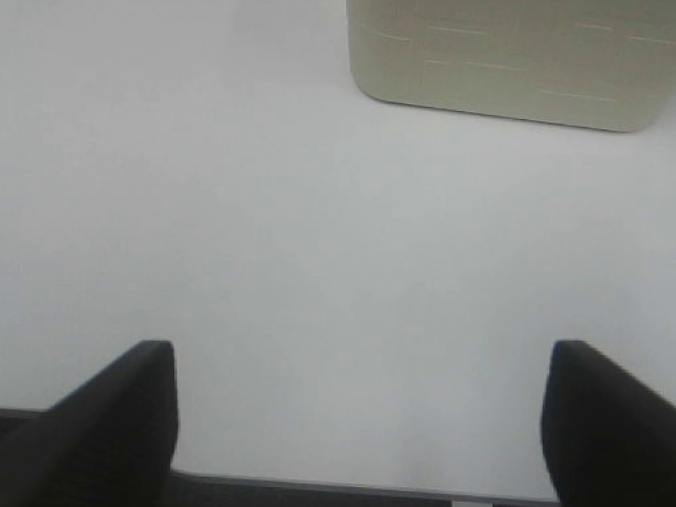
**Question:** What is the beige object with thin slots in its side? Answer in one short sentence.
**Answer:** It looks like a basket or bin.

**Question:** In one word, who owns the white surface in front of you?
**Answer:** Unknown

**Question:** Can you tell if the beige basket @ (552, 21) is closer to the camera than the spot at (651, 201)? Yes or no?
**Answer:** yes

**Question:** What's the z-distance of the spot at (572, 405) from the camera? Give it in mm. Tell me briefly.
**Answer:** I'd estimate 108 millimeters.

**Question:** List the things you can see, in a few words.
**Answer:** Beige basket, white table, two dark gripper fingers

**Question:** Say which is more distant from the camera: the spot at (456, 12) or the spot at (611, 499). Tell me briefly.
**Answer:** The more distant is the spot at (456, 12).

